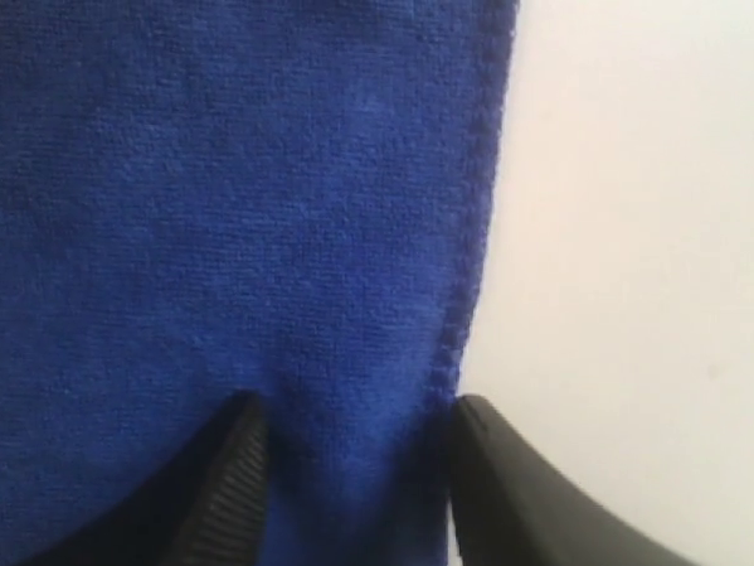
left/right shift for the blue towel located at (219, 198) (inches; count right as positive) = -1.0
wrist image vertical delta from the tool axis to the blue towel (inches; count down as positive) = -1.8
